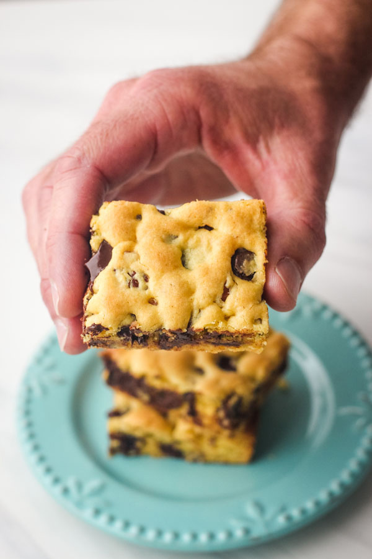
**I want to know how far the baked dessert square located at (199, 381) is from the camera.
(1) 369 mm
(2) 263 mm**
1

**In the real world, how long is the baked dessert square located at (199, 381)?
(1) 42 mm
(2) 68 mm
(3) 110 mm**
2

